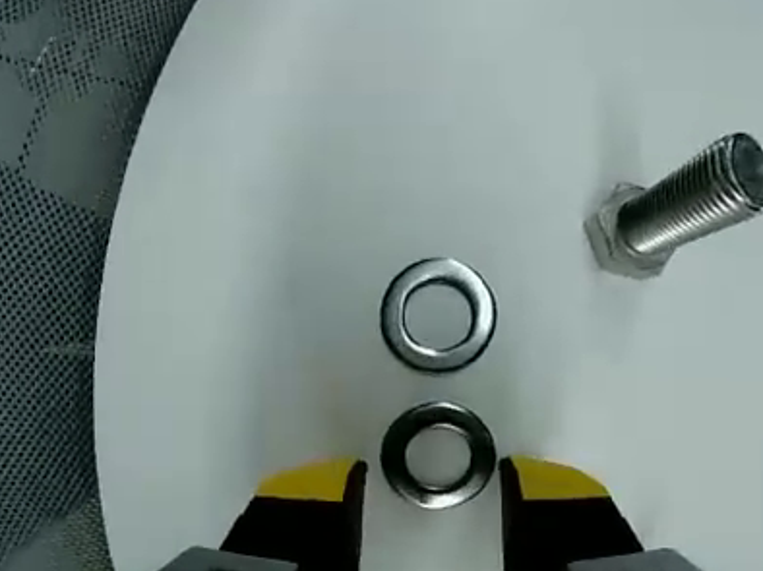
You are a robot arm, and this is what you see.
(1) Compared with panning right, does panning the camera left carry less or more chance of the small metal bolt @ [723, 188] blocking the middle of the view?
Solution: less
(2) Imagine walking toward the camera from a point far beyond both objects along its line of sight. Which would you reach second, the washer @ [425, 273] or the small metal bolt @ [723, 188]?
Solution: the small metal bolt
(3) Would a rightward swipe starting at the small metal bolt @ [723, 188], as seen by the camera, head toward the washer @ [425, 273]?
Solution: no
